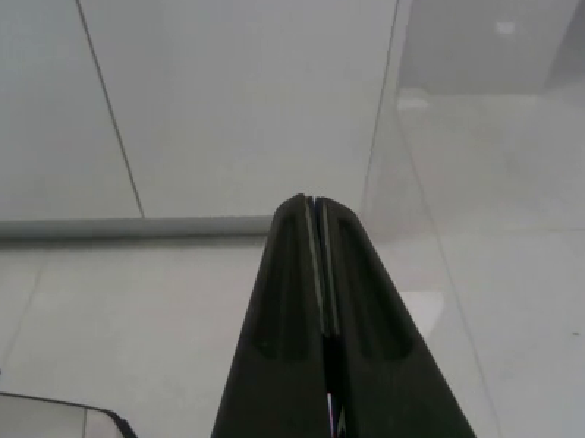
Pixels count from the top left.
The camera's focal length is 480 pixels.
- camera to the spot at pixel (565, 236) longer than camera to the spot at pixel (317, 27)?
- yes
- Checking: how far is the spot at pixel (486, 243) from my camera right now?
- 947 mm
- Check which of the spot at pixel (207, 350) and the spot at pixel (538, 195) is farther from the camera.
- the spot at pixel (538, 195)
- How far into the scene is the spot at pixel (236, 134), counting from the camera?
- 705 mm
- Compute the depth of the spot at pixel (439, 150) in camera coordinates.
- 1126 mm
